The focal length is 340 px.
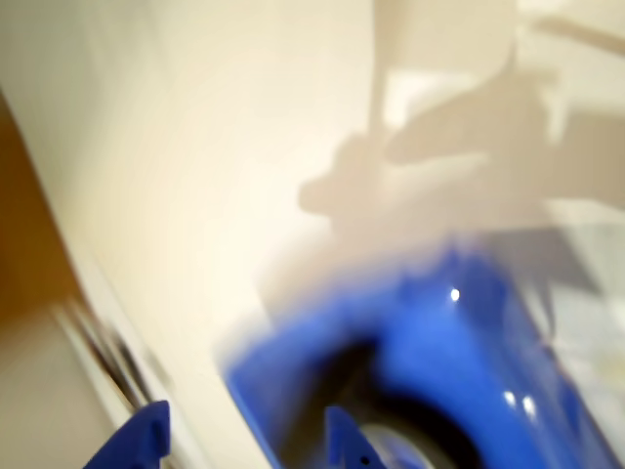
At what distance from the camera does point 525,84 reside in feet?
0.406

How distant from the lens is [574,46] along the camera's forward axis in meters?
0.112

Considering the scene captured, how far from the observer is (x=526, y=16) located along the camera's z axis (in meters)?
0.117

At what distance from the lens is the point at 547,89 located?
12.0 cm

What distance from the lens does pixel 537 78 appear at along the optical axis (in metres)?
0.121

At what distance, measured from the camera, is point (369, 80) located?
15.6cm

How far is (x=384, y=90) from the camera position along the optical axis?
6.06 inches

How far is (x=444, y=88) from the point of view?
14.0cm

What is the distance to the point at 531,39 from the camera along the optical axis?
0.388ft
